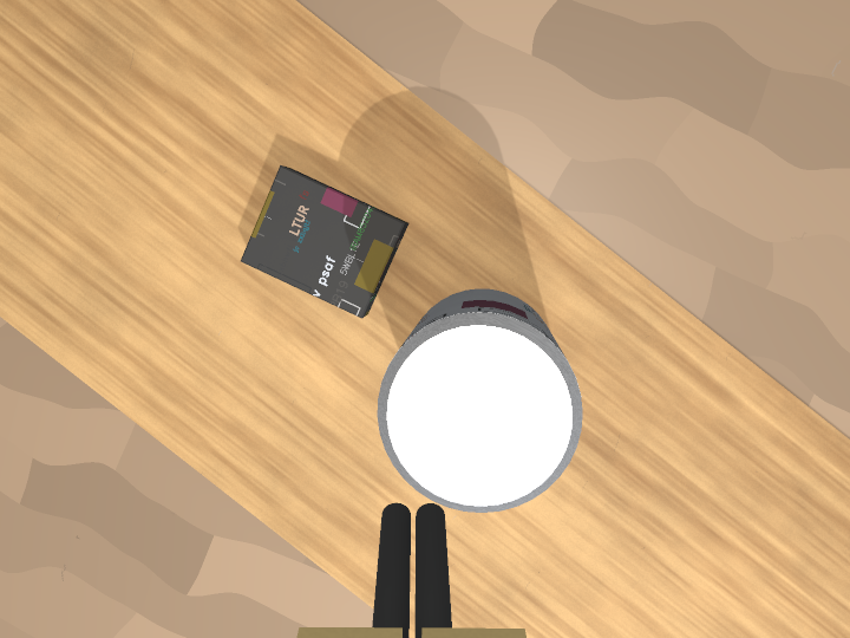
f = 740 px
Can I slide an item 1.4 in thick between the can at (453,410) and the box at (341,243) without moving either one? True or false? false
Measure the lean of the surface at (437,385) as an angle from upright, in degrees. 90
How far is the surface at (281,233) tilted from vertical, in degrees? 90
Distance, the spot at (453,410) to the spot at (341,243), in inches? 4.8
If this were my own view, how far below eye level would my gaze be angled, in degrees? 81
